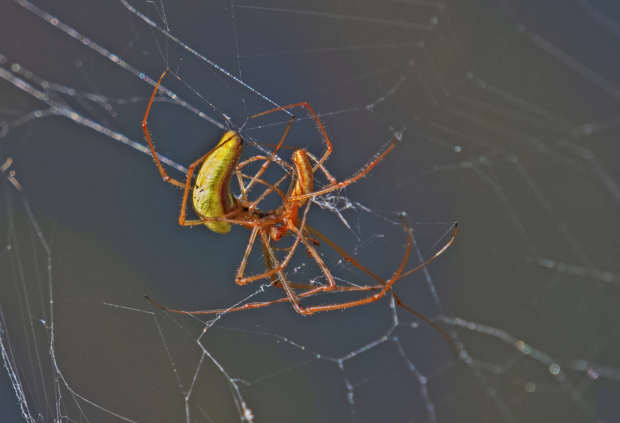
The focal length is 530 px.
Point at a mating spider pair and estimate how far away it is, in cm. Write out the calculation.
Pixel: (278, 218)
Opposite edges: (142, 122), (444, 335)
Size in the image = √((444 − 142)² + (335 − 122)²) = 370 px
Actual size ≈ 3.2 cm
Depth = focal length × actual size ÷ size in the image = 530 × 3.2 ÷ 370 = 4.6 cm
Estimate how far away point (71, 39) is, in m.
0.046
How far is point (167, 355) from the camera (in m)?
0.052
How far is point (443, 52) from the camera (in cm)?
6.5
